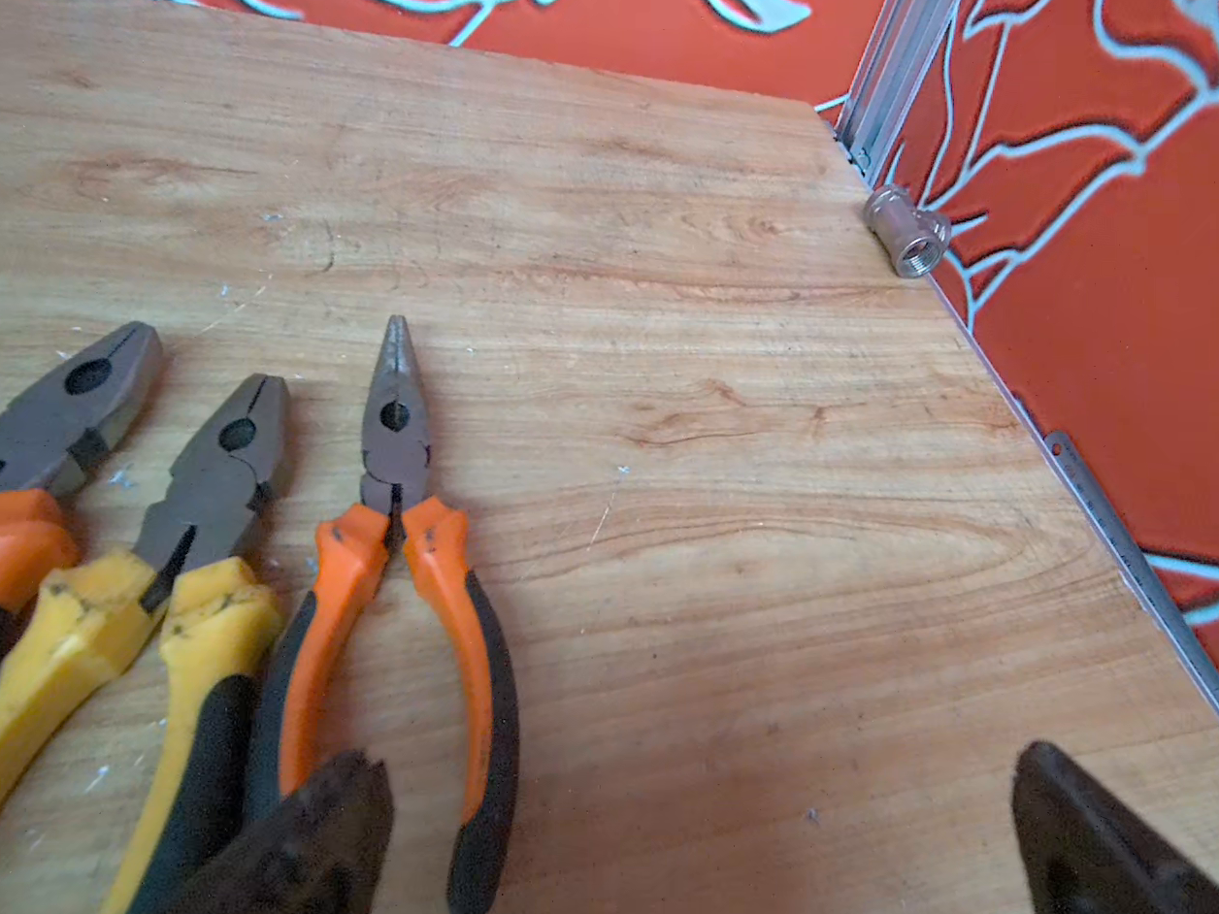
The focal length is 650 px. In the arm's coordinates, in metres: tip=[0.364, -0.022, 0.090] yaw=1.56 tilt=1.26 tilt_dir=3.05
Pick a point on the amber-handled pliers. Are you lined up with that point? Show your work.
Amber-handled pliers: pixel (406, 518)
Going straight down, the gripper lands at: (616, 901)
Offset right in the image: about -0.068 m
Offset up in the image: about 0.076 m
Image right, in the arm's axes = (cos(yaw), sin(yaw)) = (cos(1.56), sin(1.56)) = (0.011, 1.000)
Image up, in the arm's axes = (-sin(yaw), cos(yaw)) = (-1.000, 0.011)
Move = offset right * image right + offset up * image up = -0.068 * (0.011, 1.000) + 0.076 * (-1.000, 0.011) = (-0.077, -0.067) m
Goal = tip + move = (0.364, -0.022) + (-0.077, -0.067) = (0.287, -0.089) m
Distance to move = sqrt((-0.077)^2 + (-0.067)^2) = 0.102 m
Lined up (within 0.02 m)? 0.102 >= 0.02, so no
